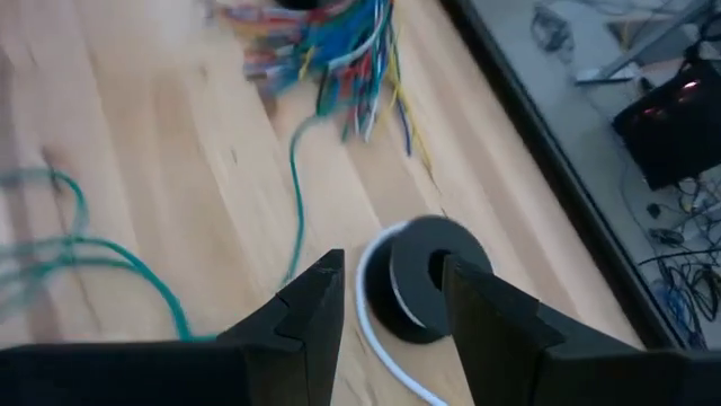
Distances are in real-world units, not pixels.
- If I drew a straight line from point column 266, row 184 to point column 525, row 299, how long would it be?
- 16.8 centimeters
- Find the depth of point column 19, row 158.
- 16.8 centimeters
- What depth does the camera see point column 686, row 230 at?
- 185.9 centimeters
